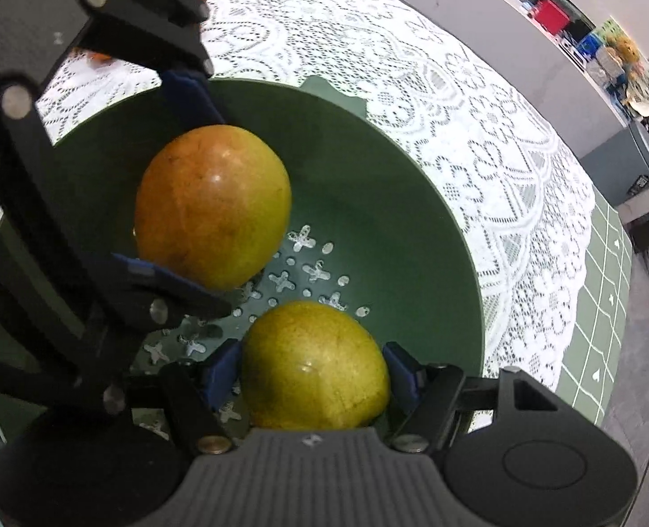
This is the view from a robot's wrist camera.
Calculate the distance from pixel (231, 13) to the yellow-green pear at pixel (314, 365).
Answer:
Around 12.9 in.
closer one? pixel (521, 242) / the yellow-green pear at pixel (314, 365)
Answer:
The yellow-green pear at pixel (314, 365).
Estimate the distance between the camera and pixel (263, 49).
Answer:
Around 9.7 in.
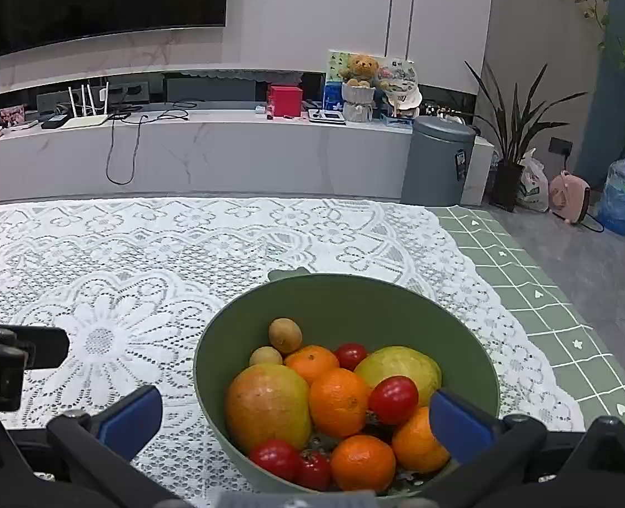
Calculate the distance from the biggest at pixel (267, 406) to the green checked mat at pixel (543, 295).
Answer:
Around 16.3 in.
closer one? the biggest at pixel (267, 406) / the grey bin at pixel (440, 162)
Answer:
The biggest.
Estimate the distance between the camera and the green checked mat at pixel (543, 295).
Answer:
Around 19.3 in.
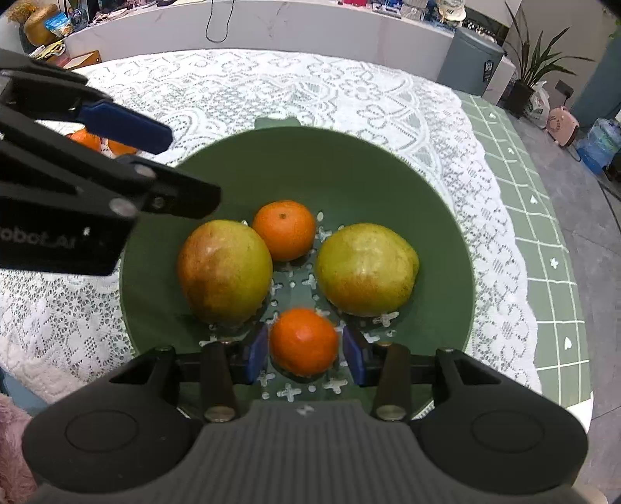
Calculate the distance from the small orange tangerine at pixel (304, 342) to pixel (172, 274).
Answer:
Around 3.9 in.
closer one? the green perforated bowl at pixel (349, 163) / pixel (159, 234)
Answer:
Pixel (159, 234).
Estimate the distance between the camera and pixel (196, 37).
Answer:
Around 45.3 in.
